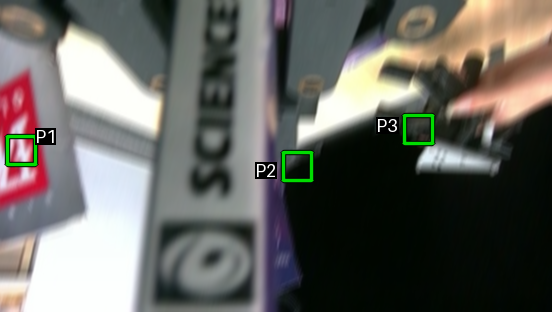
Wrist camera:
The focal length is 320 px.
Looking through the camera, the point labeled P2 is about 178.0 centimetres away.
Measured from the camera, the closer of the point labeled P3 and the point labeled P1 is the point labeled P1.
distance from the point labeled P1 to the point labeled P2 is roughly 166.8 centimetres
